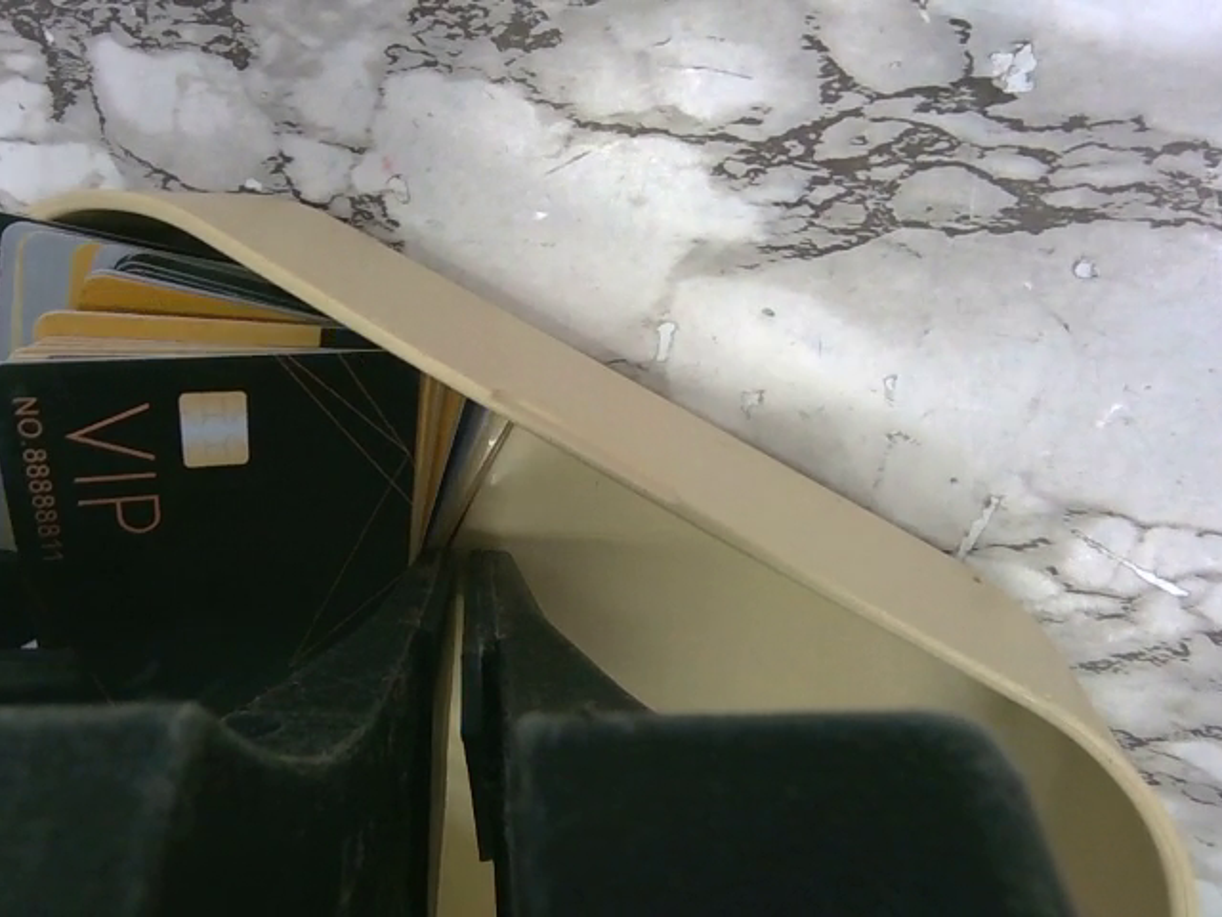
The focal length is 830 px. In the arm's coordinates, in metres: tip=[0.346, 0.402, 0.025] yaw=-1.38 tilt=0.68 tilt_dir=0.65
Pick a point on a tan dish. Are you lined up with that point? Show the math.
Tan dish: at (747, 597)
Going straight down, the gripper lands at: (483, 547)
Error right in the image: about 0.049 m
Error up in the image: about -0.001 m
Image right, in the arm's axes = (cos(yaw), sin(yaw)) = (cos(-1.38), sin(-1.38)) = (0.190, -0.982)
Image up, in the arm's axes = (-sin(yaw), cos(yaw)) = (0.982, 0.190)
Move = error right * image right + error up * image up = 0.049 * (0.190, -0.982) + (-0.001) * (0.982, 0.190) = (0.008, -0.048) m
New position = tip + move = (0.346, 0.402) + (0.008, -0.048) = (0.354, 0.354) m
Distance to move = sqrt(0.008^2 + (-0.048)^2) = 0.049 m
Lined up (within 0.02 m)? 0.049 >= 0.02, so no
